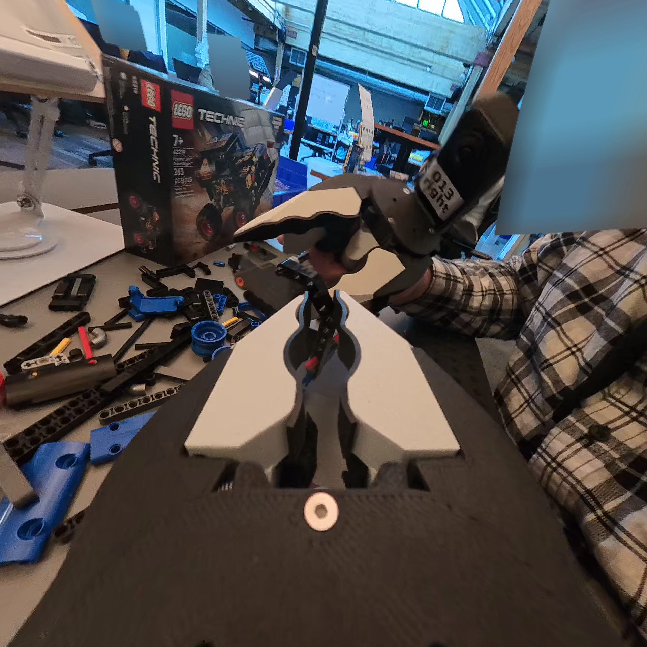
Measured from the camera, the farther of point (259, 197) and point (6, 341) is point (259, 197).
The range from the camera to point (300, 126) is 145.9 centimeters.
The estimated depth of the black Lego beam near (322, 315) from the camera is 15.0 centimeters.
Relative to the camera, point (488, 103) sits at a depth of 15.6 centimeters.
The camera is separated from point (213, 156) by 33.1 centimeters.
